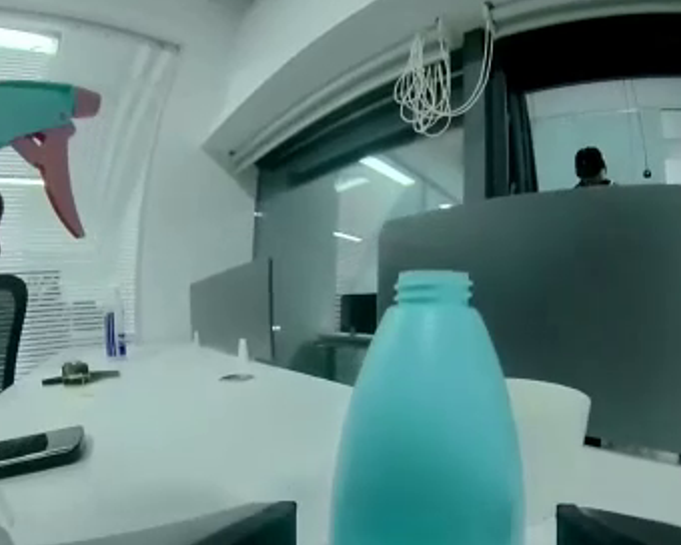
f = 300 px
The z-distance from the camera to the point at (481, 489) is 2.4 inches.
From the lens, the bottle located at (429, 487) is about 2.5 inches away.
Depth comparison of the point at (469, 373) and the point at (497, 269): the farther is the point at (497, 269).
